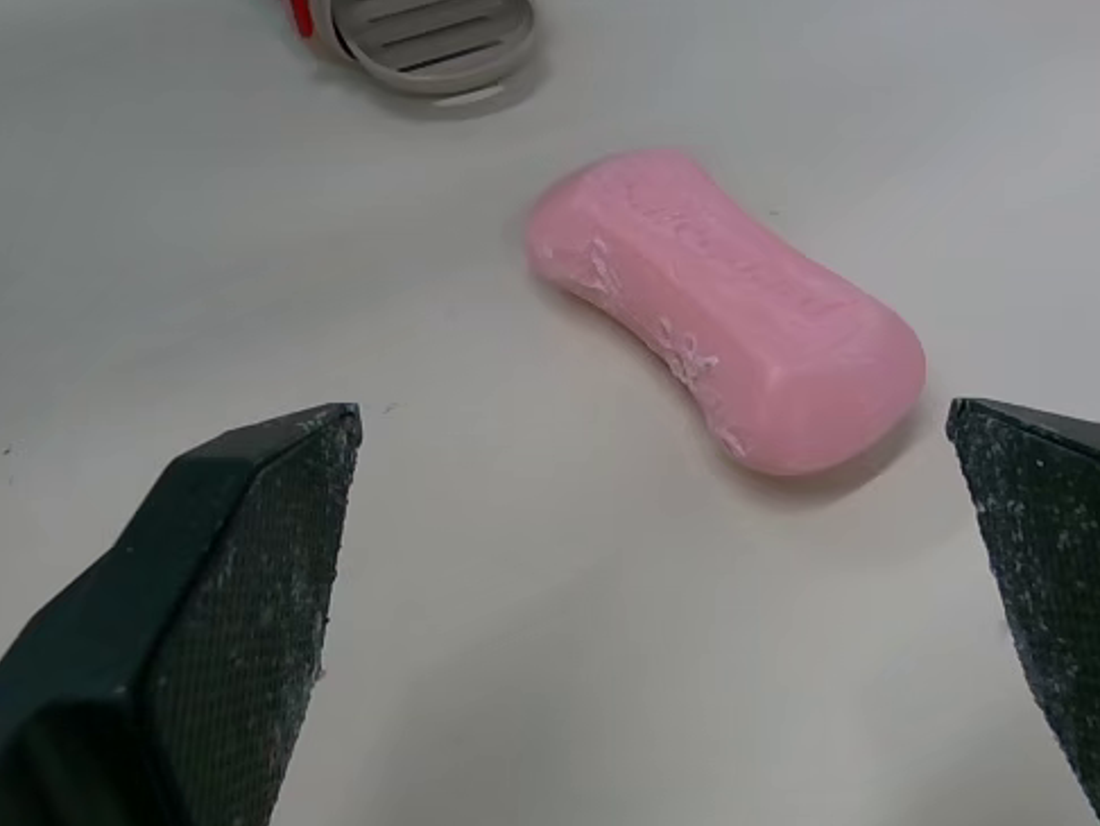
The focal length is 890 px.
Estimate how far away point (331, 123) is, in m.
0.240
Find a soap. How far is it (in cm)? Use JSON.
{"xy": [732, 313], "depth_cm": 16.3}
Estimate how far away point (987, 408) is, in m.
0.096
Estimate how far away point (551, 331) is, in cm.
19.4
